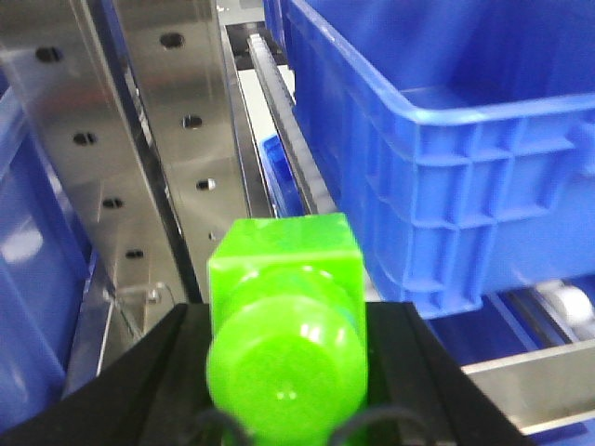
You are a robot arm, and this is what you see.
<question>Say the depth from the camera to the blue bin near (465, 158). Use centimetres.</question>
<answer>Around 26.5 centimetres.</answer>
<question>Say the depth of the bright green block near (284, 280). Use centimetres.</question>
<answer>Around 9.1 centimetres.</answer>
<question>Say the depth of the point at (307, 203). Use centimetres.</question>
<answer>Around 49.7 centimetres.</answer>
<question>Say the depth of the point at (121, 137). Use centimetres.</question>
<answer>Around 26.5 centimetres.</answer>
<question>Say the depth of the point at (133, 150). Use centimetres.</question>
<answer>Around 27.0 centimetres.</answer>
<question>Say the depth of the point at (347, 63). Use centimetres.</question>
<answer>Around 33.2 centimetres.</answer>
